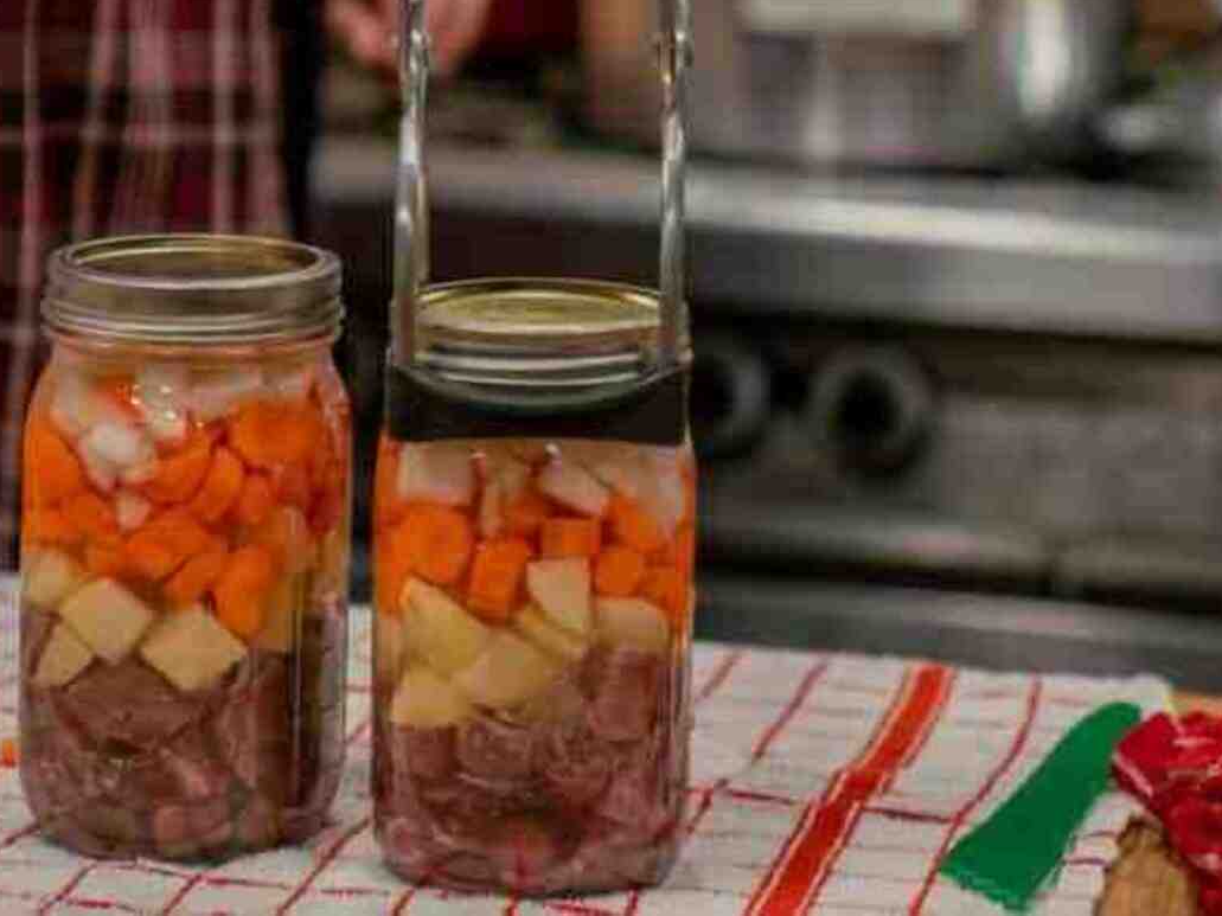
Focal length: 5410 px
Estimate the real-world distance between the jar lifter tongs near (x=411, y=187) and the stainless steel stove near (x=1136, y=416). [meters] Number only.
1.03
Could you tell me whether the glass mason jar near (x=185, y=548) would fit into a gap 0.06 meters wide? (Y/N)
N
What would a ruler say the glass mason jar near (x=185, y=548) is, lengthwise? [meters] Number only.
0.18
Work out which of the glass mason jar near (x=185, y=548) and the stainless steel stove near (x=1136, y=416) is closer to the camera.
glass mason jar
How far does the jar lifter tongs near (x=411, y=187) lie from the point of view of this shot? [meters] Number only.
1.52
